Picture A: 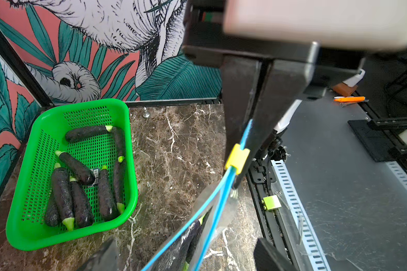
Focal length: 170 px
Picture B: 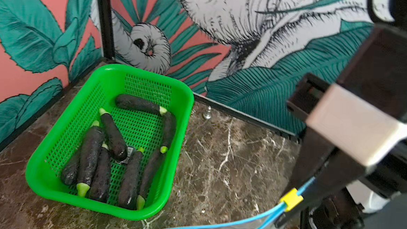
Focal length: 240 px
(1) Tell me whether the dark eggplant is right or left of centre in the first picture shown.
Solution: left
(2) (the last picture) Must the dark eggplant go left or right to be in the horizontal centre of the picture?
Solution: right
